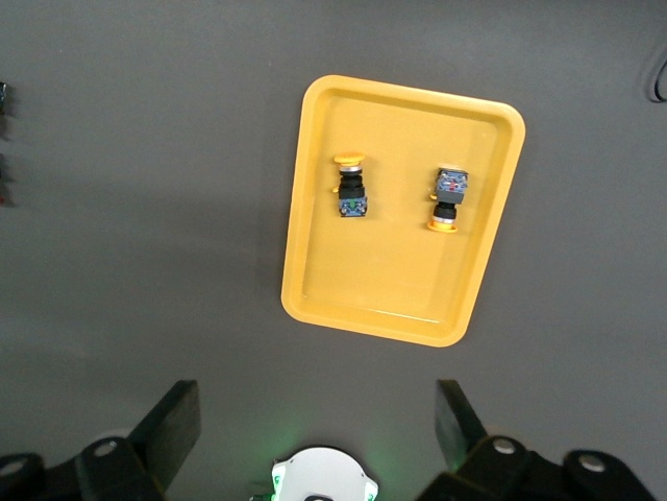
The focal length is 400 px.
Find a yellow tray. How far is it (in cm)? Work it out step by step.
Pixel: (376, 273)
Edges: (376, 335), (418, 90)
Size in pixels = √((418 − 376)² + (335 − 90)²) = 249 px
Physical size ≈ 33.0 cm
Distance from the camera = focal length × physical size ÷ size in pixels = 400 × 33.0 ÷ 249 = 53.0 cm
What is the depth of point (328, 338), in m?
0.623
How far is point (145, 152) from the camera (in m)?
0.555
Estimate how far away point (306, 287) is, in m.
0.595
